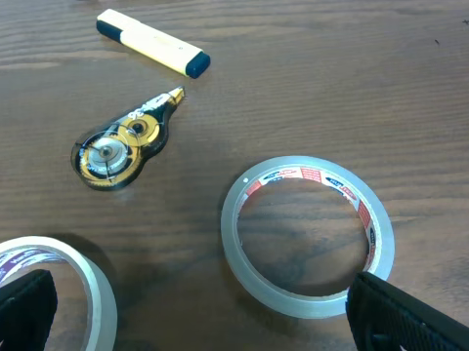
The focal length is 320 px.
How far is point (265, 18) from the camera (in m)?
0.290
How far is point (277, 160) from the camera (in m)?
0.204
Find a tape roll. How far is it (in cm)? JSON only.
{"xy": [304, 167], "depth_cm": 20.0}
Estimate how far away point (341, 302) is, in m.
0.159
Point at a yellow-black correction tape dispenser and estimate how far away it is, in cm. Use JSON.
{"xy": [112, 150], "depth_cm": 21.5}
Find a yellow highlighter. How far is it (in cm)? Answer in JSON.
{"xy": [169, 50], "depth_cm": 25.9}
